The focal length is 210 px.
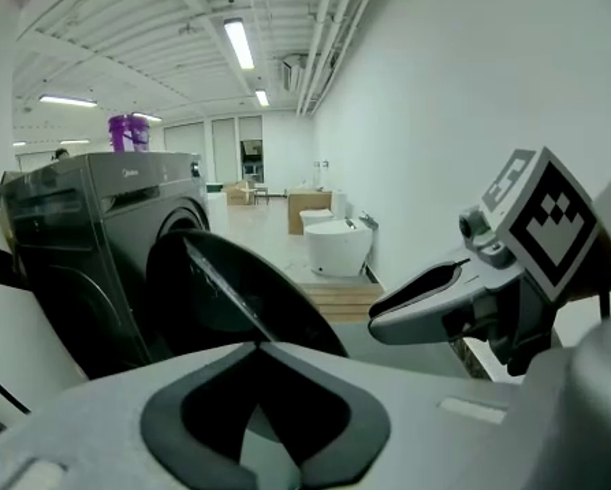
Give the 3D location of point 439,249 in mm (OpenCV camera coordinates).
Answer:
(762, 26, 1137)

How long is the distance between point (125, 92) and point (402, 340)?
5.038m

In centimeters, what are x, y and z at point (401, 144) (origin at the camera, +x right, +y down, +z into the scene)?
(74.0, -73.6, 147.0)

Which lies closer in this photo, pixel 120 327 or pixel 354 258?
pixel 120 327

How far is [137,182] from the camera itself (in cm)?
36.5

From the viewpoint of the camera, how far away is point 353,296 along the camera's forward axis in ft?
5.226

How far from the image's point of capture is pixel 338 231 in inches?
76.74

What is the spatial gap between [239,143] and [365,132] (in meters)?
3.705

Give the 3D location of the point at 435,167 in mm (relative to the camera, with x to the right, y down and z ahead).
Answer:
(773, -439, 1139)

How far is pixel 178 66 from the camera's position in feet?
7.447

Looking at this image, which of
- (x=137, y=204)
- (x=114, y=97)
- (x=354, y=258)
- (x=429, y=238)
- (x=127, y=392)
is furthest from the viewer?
(x=114, y=97)

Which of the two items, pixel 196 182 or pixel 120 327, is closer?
pixel 120 327

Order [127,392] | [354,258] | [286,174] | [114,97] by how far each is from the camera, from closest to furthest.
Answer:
[127,392], [354,258], [114,97], [286,174]

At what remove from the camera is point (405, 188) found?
148.2 centimetres

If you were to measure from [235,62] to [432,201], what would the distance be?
3137 mm

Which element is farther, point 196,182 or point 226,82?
point 226,82

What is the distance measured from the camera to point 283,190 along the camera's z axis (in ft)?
16.791

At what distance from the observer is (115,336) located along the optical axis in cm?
38.0

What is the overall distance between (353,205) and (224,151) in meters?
3.825

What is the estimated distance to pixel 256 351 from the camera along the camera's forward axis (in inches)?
3.72

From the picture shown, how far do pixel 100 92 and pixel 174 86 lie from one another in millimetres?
1442

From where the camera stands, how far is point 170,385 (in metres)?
0.057

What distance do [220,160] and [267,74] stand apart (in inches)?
95.96
